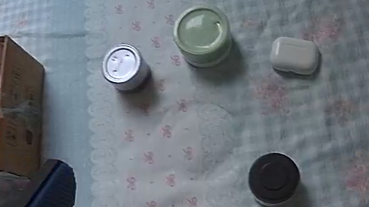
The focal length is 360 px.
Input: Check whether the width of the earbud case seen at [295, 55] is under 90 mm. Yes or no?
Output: Yes.
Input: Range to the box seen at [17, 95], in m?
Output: The camera is 0.400 m from the box seen at [17, 95].
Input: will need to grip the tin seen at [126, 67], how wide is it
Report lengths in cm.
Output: Something like 5.2 cm.
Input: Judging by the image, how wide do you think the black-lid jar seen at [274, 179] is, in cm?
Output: About 5.3 cm, judging by the image.
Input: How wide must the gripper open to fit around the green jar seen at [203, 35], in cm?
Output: That'd be about 6.7 cm.
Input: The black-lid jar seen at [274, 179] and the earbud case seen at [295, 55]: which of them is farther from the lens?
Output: That would be the earbud case.
